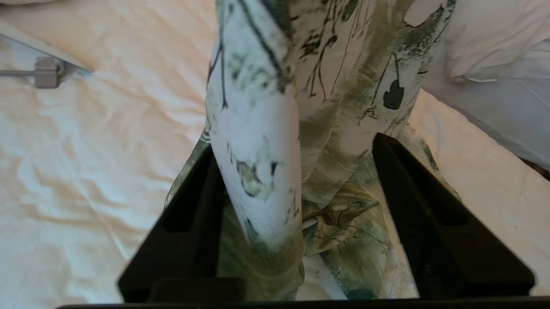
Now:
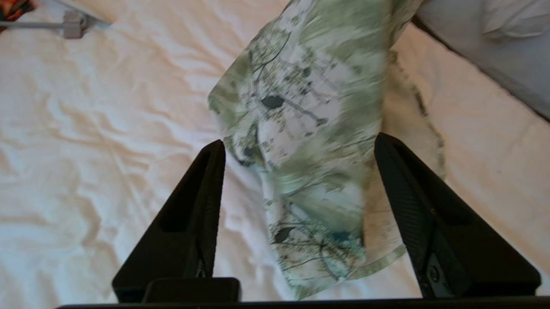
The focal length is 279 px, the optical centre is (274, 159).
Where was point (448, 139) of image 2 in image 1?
[463, 195]
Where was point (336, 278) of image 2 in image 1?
out of view
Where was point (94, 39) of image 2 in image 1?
[74, 90]
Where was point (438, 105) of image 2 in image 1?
[446, 159]
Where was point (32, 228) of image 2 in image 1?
out of view
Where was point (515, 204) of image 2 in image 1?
[539, 261]
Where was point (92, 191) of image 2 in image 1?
[89, 288]
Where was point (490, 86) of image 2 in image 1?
[483, 137]
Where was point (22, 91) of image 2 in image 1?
out of view
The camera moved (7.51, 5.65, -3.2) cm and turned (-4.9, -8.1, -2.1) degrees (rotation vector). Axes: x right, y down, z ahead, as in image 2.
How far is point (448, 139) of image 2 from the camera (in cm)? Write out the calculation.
In image 1: (463, 195)
Lens distortion: small
With the camera's turn undone = (463, 195) rotated by (4.9, 8.1, 2.1) degrees = (524, 182)
Shift in x = 524 - 448 = 76 px
Pixels from centre = 524 - 274 = 250 px
Depth = (focal length · move right - pixels from centre · move ahead) / shift = (279 · 7.51 - 250 · (-3.2)) / 76 = (2095.29 - (-800)) / 76 = 2895.29 / 76 = 38.1 cm
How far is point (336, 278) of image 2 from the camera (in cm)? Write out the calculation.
In image 1: out of view, so can't triangulate
Depth ≈ 25.9 cm
